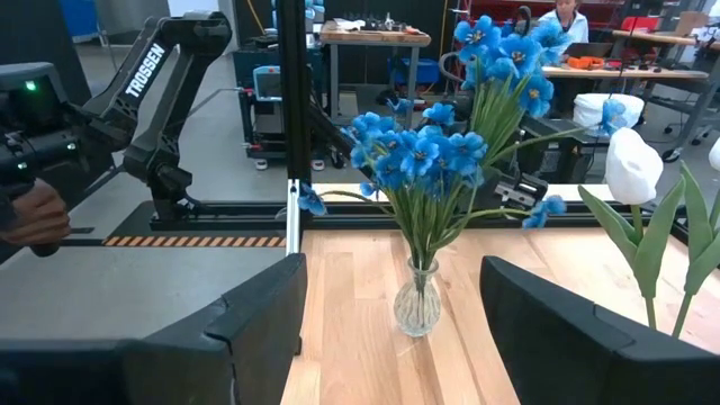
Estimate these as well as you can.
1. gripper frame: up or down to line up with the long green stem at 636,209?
down
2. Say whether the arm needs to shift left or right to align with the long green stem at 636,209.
right
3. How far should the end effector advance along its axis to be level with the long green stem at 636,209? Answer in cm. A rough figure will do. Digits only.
13
